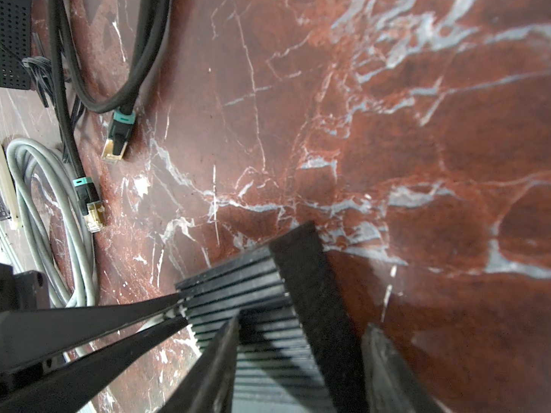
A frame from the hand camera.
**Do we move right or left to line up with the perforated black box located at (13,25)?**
Looks like left.

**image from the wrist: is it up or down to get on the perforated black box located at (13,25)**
Needs to go up.

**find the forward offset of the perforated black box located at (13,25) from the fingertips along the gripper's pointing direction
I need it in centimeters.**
I'd say 24cm.

